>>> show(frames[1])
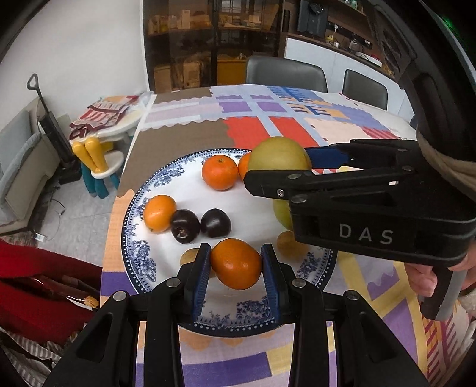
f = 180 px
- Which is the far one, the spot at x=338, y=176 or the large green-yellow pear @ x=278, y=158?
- The large green-yellow pear @ x=278, y=158.
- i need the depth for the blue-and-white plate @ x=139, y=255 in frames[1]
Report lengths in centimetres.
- 14.5 cm.
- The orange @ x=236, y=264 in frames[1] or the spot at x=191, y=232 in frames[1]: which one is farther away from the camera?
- The spot at x=191, y=232 in frames[1].
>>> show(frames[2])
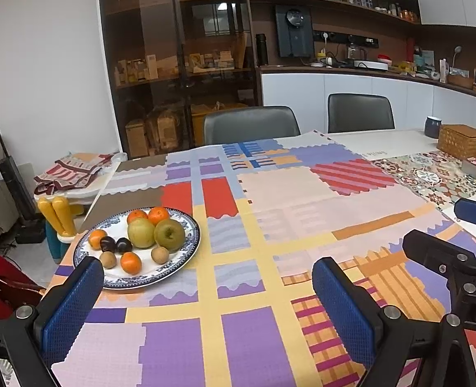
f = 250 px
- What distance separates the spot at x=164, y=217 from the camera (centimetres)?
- 42.8 cm.
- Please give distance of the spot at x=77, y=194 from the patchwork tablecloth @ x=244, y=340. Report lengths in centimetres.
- 127.7 cm.
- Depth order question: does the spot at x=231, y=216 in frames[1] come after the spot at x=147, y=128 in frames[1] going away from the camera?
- No.
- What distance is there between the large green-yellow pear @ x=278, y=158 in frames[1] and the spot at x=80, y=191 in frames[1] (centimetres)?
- 168.7 cm.
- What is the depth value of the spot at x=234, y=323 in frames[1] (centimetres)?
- 11.3 cm.
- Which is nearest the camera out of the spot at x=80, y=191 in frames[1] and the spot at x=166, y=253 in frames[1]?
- The spot at x=166, y=253 in frames[1].
